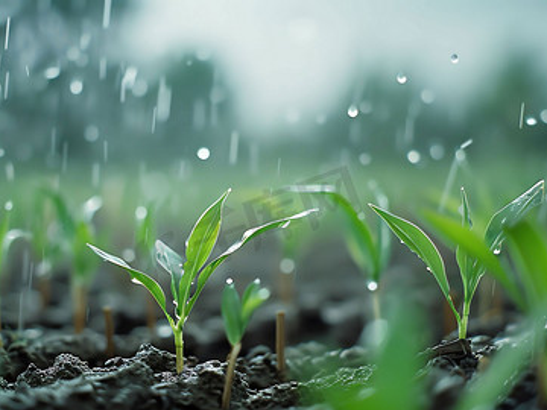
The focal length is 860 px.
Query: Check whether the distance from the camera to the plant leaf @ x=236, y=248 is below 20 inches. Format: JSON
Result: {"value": true}
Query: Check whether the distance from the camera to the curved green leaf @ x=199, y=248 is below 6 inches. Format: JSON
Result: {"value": false}
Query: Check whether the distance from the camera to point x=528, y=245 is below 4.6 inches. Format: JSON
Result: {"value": false}
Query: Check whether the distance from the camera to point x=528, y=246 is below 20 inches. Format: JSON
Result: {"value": true}
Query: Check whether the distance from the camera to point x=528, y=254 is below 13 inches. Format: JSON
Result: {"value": true}
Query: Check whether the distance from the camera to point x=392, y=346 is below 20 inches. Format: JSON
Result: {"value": true}
